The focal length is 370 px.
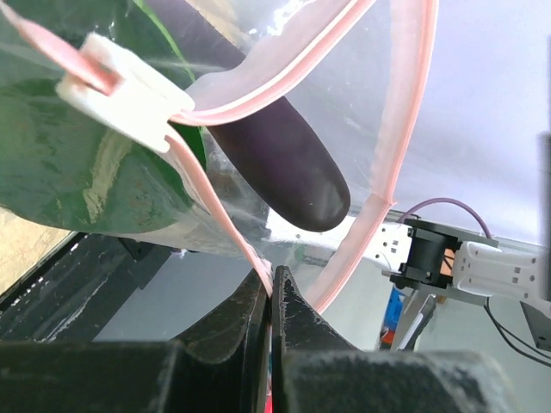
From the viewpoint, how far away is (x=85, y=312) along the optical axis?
0.419 metres

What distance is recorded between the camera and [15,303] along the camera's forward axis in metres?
0.349

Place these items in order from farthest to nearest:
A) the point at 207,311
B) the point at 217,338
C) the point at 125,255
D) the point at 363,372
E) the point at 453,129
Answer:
the point at 207,311, the point at 453,129, the point at 125,255, the point at 217,338, the point at 363,372

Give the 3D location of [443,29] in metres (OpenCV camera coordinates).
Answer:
(0.236, -0.248, 0.507)

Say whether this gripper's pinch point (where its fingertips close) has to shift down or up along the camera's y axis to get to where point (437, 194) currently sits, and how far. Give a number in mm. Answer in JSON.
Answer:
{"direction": "up", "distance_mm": 47}

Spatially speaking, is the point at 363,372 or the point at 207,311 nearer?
the point at 363,372

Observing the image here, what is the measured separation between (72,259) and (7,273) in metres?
0.061

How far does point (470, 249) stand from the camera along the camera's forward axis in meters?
0.429

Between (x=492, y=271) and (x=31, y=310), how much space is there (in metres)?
0.474

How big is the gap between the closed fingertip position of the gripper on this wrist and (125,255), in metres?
0.358

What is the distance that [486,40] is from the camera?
493mm

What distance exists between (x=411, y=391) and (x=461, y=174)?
69.5cm

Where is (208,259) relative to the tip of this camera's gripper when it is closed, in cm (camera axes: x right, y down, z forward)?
(-11.1, 6.4, 48.2)

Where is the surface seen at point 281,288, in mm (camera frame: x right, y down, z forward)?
(2, 24, 109)

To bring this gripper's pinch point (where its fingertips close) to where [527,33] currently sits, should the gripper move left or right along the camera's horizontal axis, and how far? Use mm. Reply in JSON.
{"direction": "right", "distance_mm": 331}

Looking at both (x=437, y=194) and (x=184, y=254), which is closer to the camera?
(x=184, y=254)

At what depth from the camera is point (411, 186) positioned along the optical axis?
2.301ft

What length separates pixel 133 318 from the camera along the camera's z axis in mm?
490

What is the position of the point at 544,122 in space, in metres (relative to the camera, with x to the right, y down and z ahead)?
(0.401, -0.125, 0.531)

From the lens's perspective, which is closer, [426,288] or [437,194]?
[426,288]

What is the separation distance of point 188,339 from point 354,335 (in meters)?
2.604

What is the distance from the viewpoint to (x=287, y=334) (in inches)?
3.05

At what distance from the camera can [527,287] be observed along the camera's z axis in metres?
0.352

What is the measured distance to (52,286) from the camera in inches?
14.89

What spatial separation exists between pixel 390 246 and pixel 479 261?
0.338 feet

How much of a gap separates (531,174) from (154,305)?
24.59 inches

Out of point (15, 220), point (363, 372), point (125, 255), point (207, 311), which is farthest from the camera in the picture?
point (207, 311)
